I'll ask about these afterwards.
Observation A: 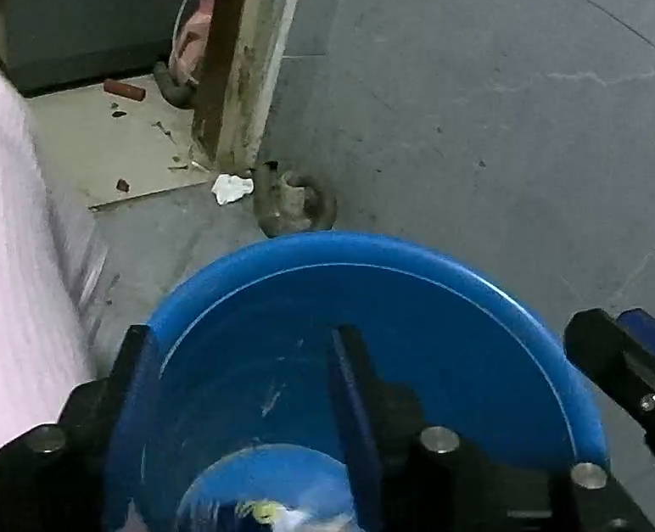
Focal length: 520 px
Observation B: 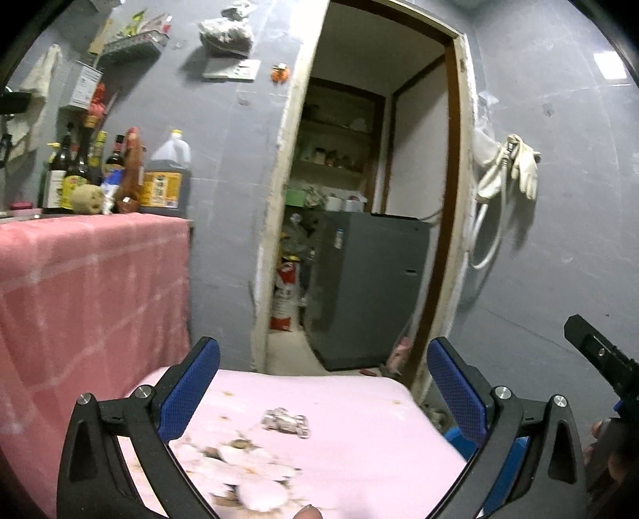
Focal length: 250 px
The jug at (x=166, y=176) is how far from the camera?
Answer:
51.0 cm
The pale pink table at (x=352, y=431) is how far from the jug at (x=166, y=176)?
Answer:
68.4 cm
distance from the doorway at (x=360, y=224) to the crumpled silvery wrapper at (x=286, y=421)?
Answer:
97.1 cm
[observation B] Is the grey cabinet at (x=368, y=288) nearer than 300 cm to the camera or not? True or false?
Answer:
true
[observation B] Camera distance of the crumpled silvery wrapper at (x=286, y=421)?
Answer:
27.5 cm
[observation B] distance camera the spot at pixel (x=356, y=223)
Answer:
111.9 cm
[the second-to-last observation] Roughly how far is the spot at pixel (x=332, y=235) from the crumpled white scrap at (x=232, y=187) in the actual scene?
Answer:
65.1 cm
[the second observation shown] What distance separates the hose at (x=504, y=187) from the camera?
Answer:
66.5 cm
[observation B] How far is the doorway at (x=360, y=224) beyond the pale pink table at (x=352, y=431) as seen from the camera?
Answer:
83.7 cm
